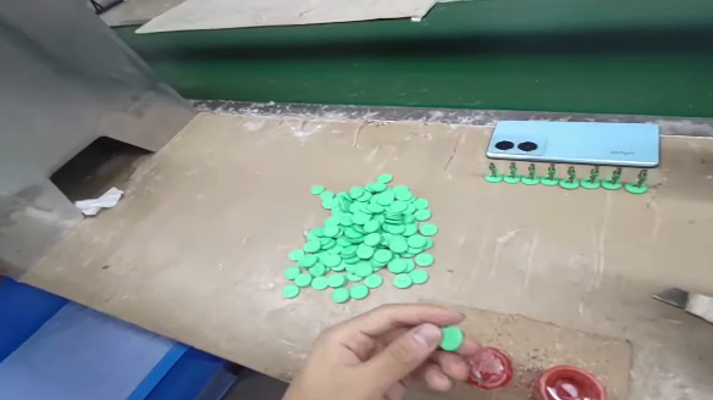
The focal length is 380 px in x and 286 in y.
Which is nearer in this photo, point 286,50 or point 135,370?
point 135,370

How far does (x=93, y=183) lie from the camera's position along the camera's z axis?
64.5 cm

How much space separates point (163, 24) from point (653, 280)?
127.3cm

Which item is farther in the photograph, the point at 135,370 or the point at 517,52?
the point at 135,370

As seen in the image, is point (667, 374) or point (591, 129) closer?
point (667, 374)

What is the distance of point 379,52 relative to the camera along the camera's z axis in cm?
65.3

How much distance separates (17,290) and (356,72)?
799mm

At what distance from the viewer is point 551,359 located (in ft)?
0.873

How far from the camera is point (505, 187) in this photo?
38.8 cm

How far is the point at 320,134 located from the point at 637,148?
1.237 feet

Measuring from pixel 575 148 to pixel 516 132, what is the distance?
68 mm

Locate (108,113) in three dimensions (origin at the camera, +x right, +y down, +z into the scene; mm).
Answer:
(-336, -156, 557)

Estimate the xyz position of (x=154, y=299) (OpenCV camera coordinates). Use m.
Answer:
(-0.215, 0.144, 0.427)

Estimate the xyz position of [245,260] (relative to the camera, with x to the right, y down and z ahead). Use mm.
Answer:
(-118, 87, 425)

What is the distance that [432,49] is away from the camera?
0.619 metres

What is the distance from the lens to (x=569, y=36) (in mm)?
538

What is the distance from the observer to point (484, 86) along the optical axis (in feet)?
1.690

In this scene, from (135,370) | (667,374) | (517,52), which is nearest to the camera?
(667,374)

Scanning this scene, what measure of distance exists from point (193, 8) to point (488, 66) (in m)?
0.935

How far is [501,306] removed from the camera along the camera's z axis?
1.002 feet

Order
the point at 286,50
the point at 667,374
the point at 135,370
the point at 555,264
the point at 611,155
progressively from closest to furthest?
the point at 667,374 → the point at 555,264 → the point at 611,155 → the point at 135,370 → the point at 286,50

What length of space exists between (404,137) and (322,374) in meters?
0.367

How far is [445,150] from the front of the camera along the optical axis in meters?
0.447
